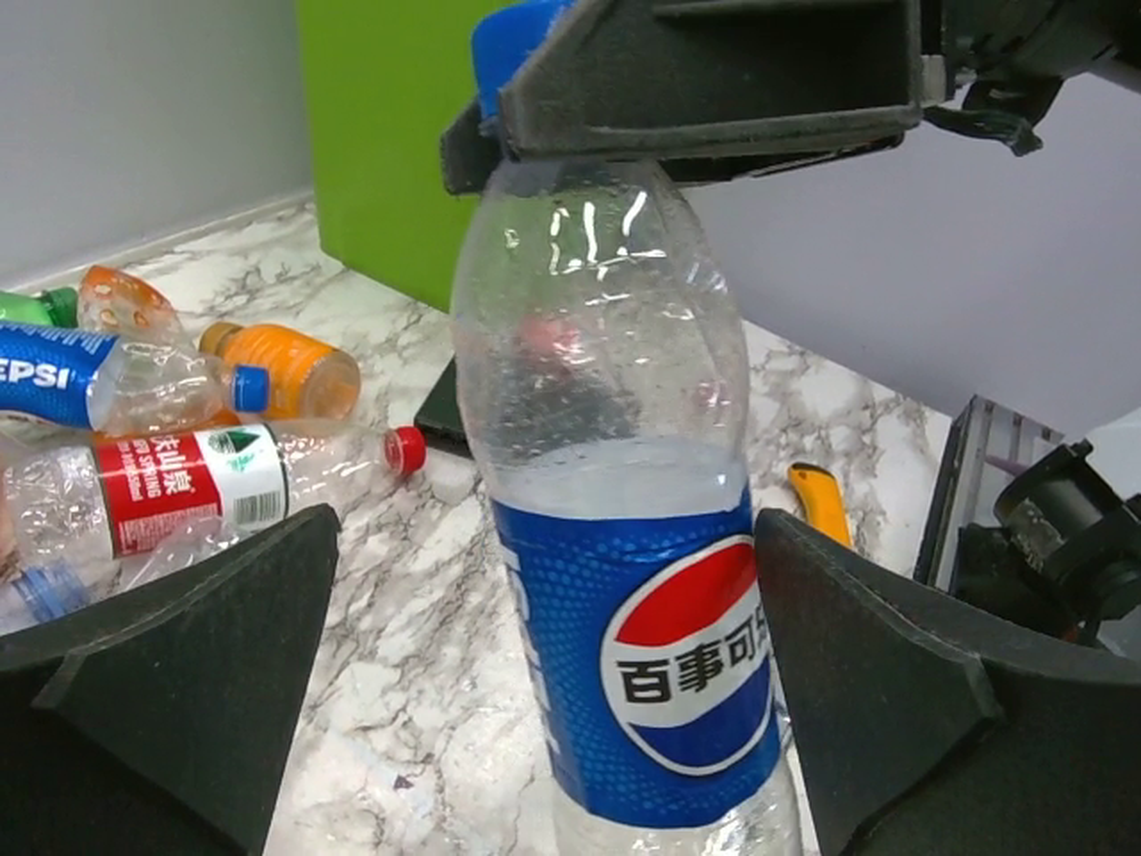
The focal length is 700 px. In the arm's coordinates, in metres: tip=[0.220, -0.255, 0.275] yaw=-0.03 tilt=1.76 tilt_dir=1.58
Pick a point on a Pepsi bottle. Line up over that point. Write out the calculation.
Pepsi bottle: at (603, 361)
Where the gripper would land: (544, 525)
Error right in the picture ≈ 0.005 m
Error up in the picture ≈ 0.006 m
Picture right, in the arm's axes = (cos(yaw), sin(yaw)) = (cos(-0.03), sin(-0.03)) = (1.000, -0.030)
Picture up, in the arm's axes = (-sin(yaw), cos(yaw)) = (0.030, 1.000)
Move = error right · picture right + error up · picture up = 0.005 · (1.000, -0.030) + 0.006 · (0.030, 1.000) = (0.005, 0.006) m
New position = tip + move = (0.220, -0.255) + (0.005, 0.006) = (0.225, -0.249) m
Length of the move = √(0.005² + 0.006²) = 0.008 m
Lined up before the move (within 0.02 m)? 0.008 < 0.02, so yes
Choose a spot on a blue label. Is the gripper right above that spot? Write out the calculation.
Blue label: at (49, 364)
Where the gripper would land: (544, 525)
Error right in the picture ≈ -0.272 m
Error up in the picture ≈ 0.232 m
Picture right, in the arm's axes = (cos(yaw), sin(yaw)) = (cos(-0.03), sin(-0.03)) = (1.000, -0.030)
Picture up, in the arm's axes = (-sin(yaw), cos(yaw)) = (0.030, 1.000)
Move = error right · picture right + error up · picture up = -0.272 · (1.000, -0.030) + 0.232 · (0.030, 1.000) = (-0.265, 0.240) m
New position = tip + move = (0.220, -0.255) + (-0.265, 0.240) = (-0.045, -0.015) m
Length of the move = √((-0.265)² + 0.240²) = 0.358 m
Lined up (within 0.02 m)? 0.358 ≥ 0.02, so no
